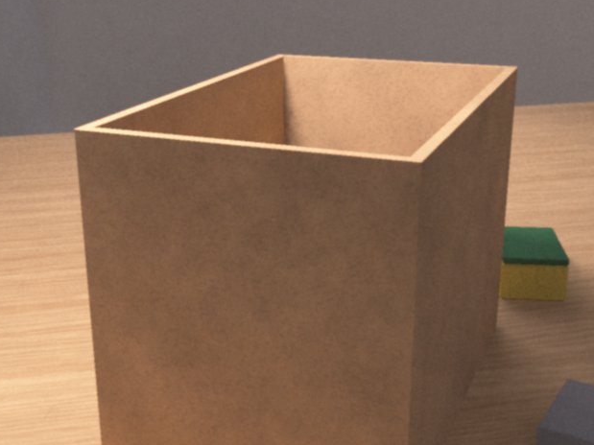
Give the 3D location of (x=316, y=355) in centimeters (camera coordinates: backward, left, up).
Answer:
(-48.6, -1.0, -7.3)

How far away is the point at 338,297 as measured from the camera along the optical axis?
47.0cm

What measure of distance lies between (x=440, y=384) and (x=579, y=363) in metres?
0.198

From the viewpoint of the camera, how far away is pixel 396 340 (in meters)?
0.464

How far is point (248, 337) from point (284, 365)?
0.085ft

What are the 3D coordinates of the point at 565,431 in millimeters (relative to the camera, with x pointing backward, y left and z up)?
(-563, -168, -131)

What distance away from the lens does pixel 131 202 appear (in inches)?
19.69

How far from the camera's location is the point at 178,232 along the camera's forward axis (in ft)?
1.623

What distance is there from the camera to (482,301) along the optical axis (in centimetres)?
67.1

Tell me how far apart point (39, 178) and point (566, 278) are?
2.343ft

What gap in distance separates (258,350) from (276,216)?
0.082m

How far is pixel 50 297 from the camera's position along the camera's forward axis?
81.8 centimetres

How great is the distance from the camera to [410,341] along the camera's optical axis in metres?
0.462

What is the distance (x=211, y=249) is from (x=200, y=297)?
0.103 feet

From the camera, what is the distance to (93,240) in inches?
20.42

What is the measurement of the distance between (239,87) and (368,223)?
0.265 meters

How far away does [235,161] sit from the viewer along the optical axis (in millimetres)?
467

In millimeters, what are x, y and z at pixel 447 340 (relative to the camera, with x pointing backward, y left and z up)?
(-555, -94, -74)
